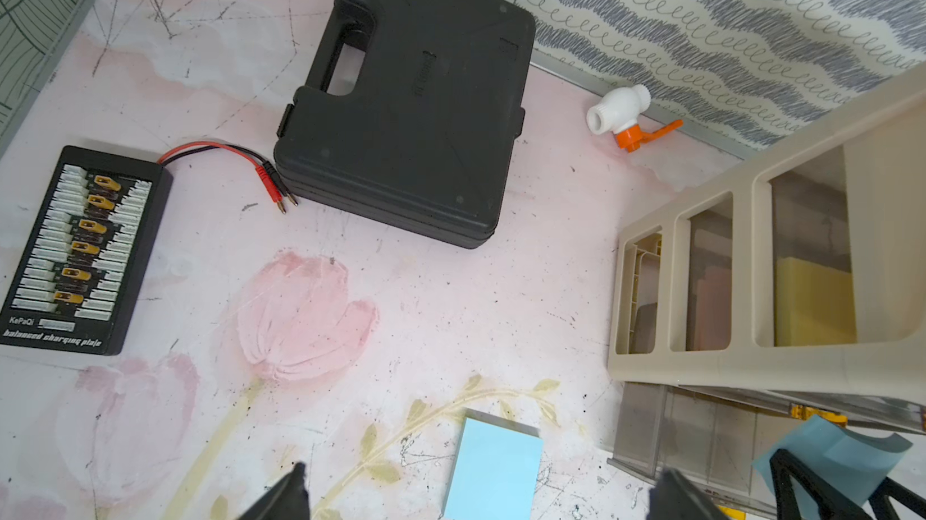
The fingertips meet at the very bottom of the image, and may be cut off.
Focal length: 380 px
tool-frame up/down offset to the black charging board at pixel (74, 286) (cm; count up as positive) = -4.1
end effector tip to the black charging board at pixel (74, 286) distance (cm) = 34.9
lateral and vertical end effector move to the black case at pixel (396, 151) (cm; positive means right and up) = [-6.9, 3.5]
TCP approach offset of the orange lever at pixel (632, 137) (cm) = 40.0
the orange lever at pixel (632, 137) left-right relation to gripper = right
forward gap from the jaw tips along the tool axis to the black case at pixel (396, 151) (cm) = 25.9
